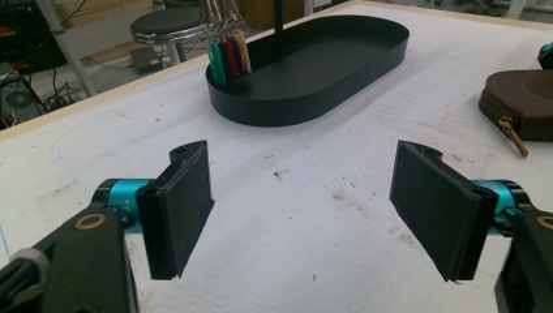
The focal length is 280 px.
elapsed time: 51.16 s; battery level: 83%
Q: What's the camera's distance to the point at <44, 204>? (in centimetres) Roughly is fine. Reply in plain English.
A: Estimated at 22 centimetres.
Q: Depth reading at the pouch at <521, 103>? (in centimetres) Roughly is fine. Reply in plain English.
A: Estimated at 23 centimetres.
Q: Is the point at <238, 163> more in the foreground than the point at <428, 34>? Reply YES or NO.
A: YES
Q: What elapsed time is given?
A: The elapsed time is 51.16 s.
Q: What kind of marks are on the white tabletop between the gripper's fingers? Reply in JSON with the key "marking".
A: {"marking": "dark smudges and specks"}
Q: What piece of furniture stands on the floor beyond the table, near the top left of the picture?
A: It is a round stool with a dark seat.
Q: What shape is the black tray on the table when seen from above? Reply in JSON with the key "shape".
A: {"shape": "elongated oval"}
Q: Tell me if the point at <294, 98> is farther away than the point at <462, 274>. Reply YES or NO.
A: YES
